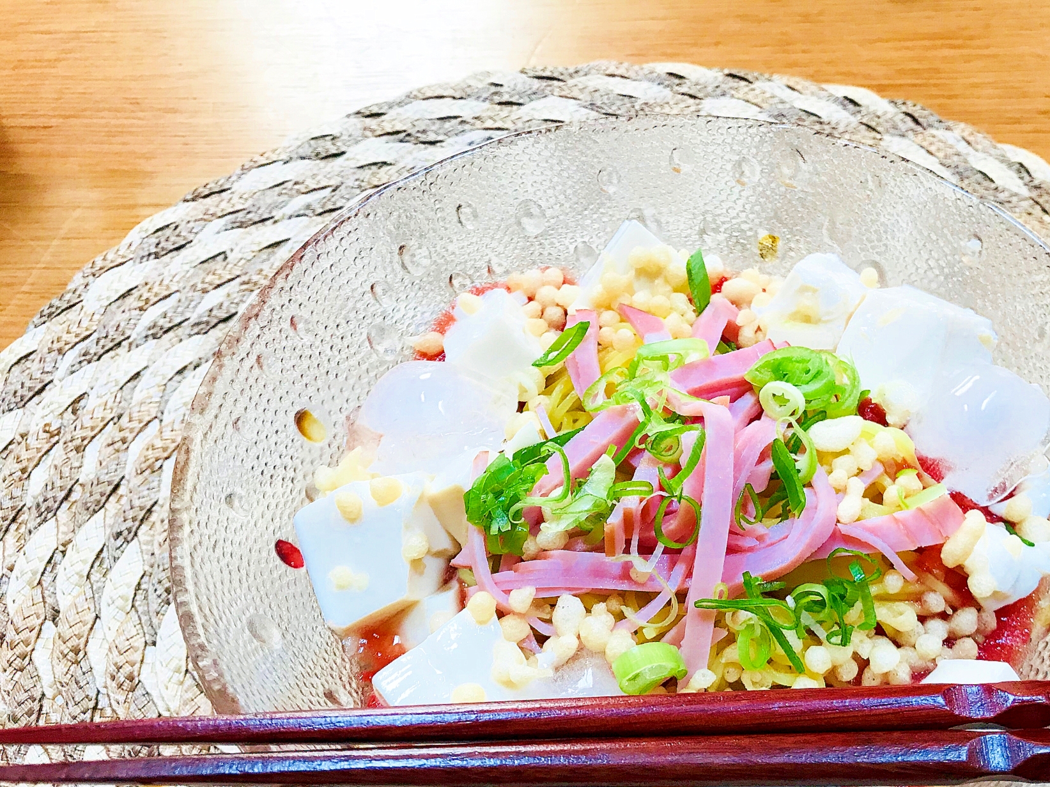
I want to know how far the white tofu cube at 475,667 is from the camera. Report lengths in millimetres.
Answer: Approx. 227 mm.
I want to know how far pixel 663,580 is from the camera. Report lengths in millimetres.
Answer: Approx. 231 mm.
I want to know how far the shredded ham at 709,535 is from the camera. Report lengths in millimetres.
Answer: Approx. 229 mm.
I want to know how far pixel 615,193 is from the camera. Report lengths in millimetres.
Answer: Approx. 303 mm.
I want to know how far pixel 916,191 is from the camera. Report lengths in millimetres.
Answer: Approx. 284 mm.
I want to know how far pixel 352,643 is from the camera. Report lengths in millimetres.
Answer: Approx. 245 mm.
